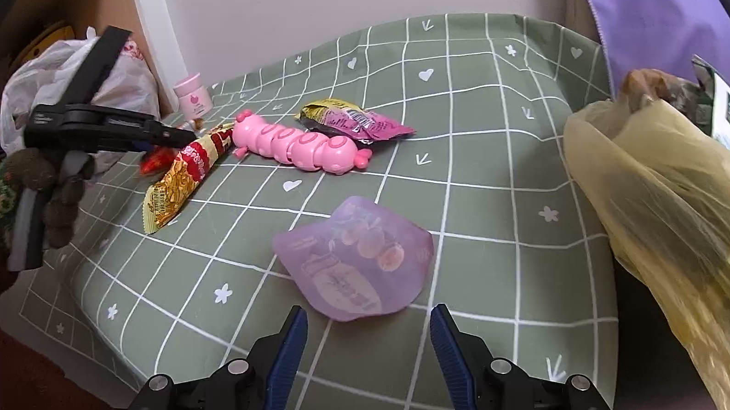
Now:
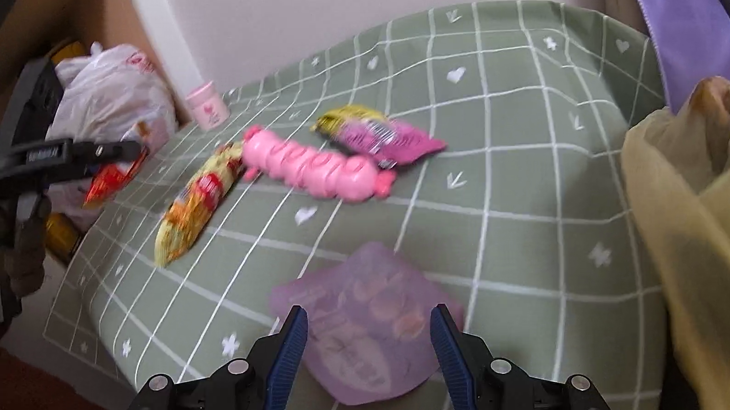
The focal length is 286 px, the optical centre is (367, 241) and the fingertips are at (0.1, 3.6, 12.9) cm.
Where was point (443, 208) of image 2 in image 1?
[412, 179]
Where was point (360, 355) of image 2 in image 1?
[352, 286]
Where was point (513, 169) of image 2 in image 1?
[472, 149]
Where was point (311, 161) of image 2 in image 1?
[299, 139]
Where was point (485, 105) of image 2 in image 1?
[450, 100]
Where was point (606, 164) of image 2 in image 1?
[554, 146]
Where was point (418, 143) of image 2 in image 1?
[392, 128]
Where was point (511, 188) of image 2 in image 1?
[470, 164]
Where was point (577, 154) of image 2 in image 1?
[528, 138]
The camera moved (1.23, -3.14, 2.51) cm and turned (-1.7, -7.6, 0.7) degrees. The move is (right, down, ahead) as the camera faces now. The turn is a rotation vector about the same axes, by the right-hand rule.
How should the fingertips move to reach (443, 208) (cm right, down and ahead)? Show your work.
In image 1: (412, 179)
Lens distortion: small
With the camera's turn undone = (412, 179) rotated by (1.7, 7.6, -0.7) degrees = (452, 167)
Shift in y = 167 - 208 = -41 px
Pixels from centre = 167 - 241 = -74 px
Depth = (focal length × move down - pixels from centre × move ahead) / shift = (286 × (-3.14) - (-74) × 2.51) / (-41) = (-898.04 - (-185.74)) / (-41) = -712.3 / (-41) = 17.4 cm
Right of the camera ≈ 4.8 cm
Down from the camera ≈ -2.1 cm
From the fingertips = (right, down, depth) - fingertips = (4.8, -2.1, 17.4) - (0.1, 3.6, 12.9) = (4.7, -5.7, 4.5) cm
Between the fingers? no
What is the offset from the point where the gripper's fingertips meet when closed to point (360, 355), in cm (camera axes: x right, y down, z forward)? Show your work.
In image 1: (352, 286)
Lens distortion: small
With the camera's turn undone = (352, 286) rotated by (1.7, 7.6, -0.7) degrees = (390, 277)
Shift in y = 277 - 355 = -78 px
Pixels from centre = 277 - 241 = 36 px
Depth = (focal length × move down - pixels from centre × move ahead) / shift = (286 × (-3.14) - 36 × 2.51) / (-78) = (-898.04 - 90.36) / (-78) = -988.4 / (-78) = 12.7 cm
Right of the camera ≈ -0.3 cm
Down from the camera ≈ 5.3 cm
From the fingertips = (right, down, depth) - fingertips = (-0.3, 5.3, 12.7) - (0.1, 3.6, 12.9) = (-0.4, 1.7, -0.2) cm
Between the fingers? maybe
